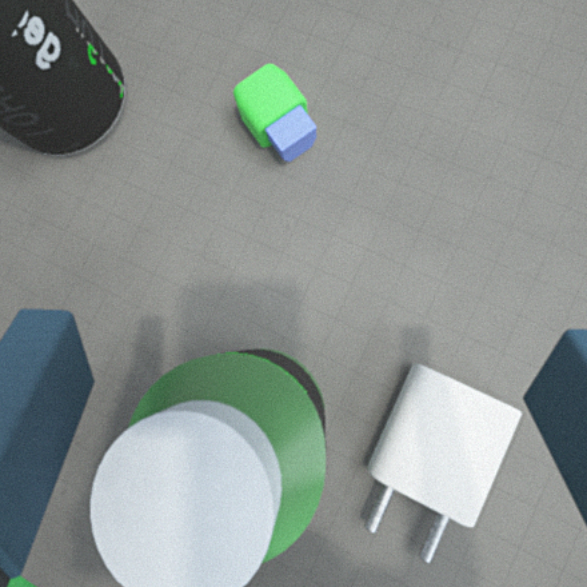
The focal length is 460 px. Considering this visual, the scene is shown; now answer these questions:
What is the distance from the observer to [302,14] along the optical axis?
185 millimetres

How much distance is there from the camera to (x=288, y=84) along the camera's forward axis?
0.16m

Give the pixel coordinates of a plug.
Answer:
[275,112]

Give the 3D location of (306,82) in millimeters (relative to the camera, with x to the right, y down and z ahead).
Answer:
(5, -85, 182)

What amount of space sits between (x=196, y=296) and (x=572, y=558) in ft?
0.51

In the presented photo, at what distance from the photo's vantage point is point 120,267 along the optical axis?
0.588ft

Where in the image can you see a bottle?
(211, 478)

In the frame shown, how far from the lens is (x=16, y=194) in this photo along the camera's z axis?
186mm

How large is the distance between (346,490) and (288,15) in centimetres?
18.6

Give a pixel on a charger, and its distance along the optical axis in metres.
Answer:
(440, 451), 0.151 metres

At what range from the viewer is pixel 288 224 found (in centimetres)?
17.7

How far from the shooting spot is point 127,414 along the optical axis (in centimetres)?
17.4

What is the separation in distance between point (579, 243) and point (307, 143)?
4.08 inches

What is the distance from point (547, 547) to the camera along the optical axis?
160 millimetres

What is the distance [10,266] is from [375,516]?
170 mm

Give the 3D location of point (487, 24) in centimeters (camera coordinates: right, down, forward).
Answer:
(7.5, -10.4, 17.9)

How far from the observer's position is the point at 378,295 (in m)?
0.17
